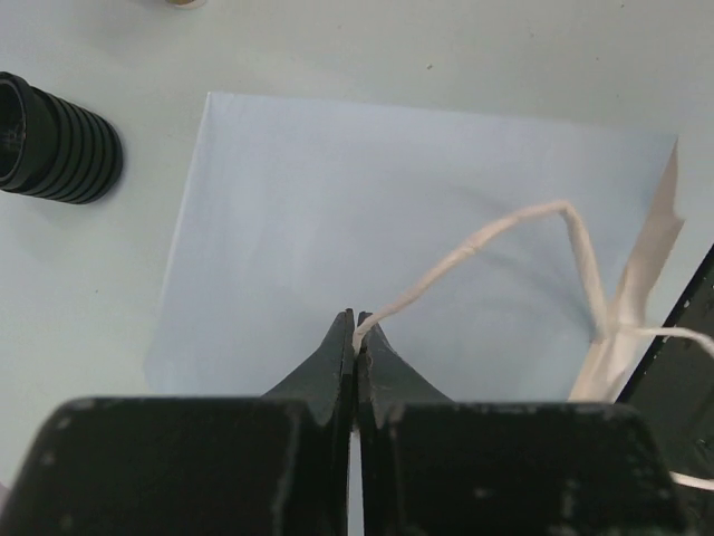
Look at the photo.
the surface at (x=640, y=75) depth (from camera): 12 inches
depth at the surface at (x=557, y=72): 13 inches
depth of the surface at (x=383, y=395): 3 inches
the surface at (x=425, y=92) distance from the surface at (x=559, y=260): 7 inches
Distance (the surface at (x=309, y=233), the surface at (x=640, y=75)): 11 inches
